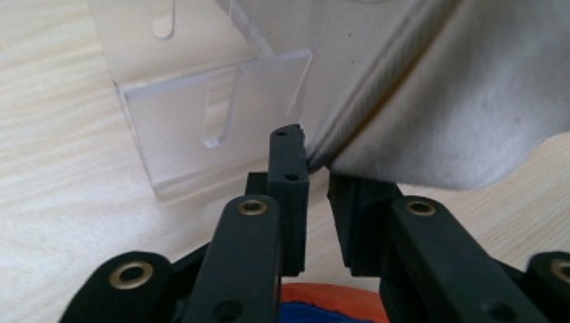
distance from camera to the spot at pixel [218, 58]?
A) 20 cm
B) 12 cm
A)
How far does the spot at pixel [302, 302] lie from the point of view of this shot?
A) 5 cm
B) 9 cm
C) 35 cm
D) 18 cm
B)
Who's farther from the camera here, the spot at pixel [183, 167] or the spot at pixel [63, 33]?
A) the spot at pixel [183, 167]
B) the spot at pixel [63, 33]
B)
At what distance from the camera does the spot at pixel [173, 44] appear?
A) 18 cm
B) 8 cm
A)
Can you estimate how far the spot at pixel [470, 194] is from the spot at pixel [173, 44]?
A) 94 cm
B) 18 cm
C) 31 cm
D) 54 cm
B)
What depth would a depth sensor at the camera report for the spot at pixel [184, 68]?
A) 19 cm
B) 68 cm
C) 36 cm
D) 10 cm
A)
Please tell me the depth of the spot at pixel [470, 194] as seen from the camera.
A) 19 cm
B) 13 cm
A)
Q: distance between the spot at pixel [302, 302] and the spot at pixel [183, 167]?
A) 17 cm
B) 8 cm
B)
